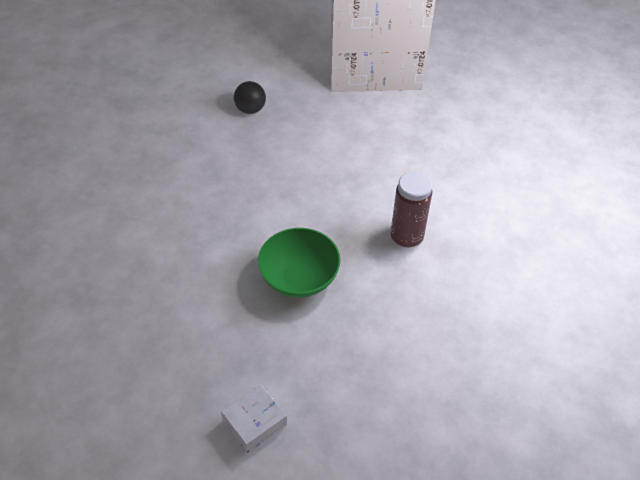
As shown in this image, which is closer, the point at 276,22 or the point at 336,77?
the point at 336,77

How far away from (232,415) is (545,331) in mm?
529

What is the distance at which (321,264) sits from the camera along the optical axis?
1306 mm

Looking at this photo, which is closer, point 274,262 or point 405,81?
point 274,262

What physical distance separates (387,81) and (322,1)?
357mm

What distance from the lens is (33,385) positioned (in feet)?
3.824

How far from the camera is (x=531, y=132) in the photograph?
5.036 feet

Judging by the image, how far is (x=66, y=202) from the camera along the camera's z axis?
1.403m

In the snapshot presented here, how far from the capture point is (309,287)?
128.2 cm

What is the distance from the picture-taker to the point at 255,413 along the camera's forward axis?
110.6cm

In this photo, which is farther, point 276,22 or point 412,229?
point 276,22

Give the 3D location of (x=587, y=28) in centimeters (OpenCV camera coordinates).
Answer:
(62.8, -49.7, 175.9)

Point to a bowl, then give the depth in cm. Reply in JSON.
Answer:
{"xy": [299, 262], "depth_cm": 131.5}

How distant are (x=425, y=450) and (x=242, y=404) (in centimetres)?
27.9

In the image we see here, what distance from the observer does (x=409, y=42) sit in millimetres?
1516

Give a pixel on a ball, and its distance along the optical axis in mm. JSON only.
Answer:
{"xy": [249, 97], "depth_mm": 1510}

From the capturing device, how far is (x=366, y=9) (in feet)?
4.760

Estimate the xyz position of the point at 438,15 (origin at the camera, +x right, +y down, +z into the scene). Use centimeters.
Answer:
(28.2, -53.5, 178.5)

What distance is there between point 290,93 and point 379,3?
27.9 cm
